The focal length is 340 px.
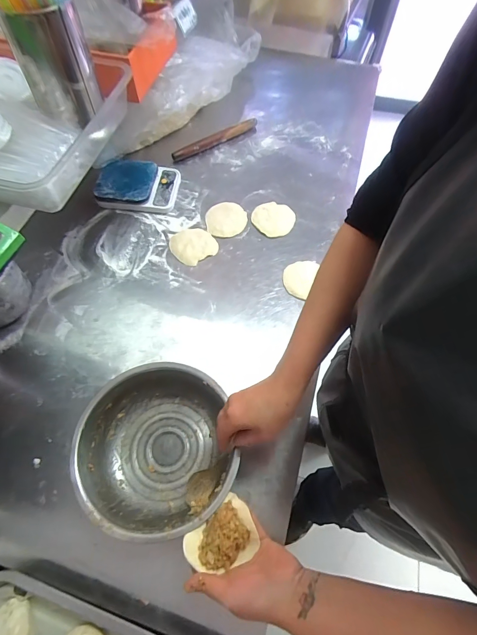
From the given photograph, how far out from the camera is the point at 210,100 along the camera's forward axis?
0.885m

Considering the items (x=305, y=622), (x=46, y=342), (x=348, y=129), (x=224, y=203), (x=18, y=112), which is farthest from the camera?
(x=348, y=129)

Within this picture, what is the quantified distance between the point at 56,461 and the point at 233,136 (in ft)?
2.754

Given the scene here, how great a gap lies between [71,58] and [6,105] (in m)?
0.145

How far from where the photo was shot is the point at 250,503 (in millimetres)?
515

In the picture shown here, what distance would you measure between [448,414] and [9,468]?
2.052ft

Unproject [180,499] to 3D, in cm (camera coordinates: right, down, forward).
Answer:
(-8.8, 27.8, 52.1)

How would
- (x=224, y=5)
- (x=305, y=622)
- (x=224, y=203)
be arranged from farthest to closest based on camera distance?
1. (x=224, y=5)
2. (x=224, y=203)
3. (x=305, y=622)

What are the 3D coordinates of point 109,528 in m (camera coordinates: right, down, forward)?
(-0.168, 0.273, 0.442)

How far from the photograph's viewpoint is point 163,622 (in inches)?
18.70

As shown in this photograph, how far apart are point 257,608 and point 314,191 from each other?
789 mm

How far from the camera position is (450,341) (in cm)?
20.8

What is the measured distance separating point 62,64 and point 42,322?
43.0 centimetres

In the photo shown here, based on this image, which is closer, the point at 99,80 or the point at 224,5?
the point at 99,80

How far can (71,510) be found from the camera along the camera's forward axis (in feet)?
1.722

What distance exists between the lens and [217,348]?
662 mm

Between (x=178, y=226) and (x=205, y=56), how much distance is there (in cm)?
43.9

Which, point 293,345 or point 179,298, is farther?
point 179,298

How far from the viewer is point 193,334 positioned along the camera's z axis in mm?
657

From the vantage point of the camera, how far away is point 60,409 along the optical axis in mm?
587

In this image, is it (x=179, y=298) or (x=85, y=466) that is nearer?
(x=85, y=466)

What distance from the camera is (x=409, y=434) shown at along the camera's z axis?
24.1 cm

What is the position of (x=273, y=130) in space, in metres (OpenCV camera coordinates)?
(0.095, -0.503, 0.918)
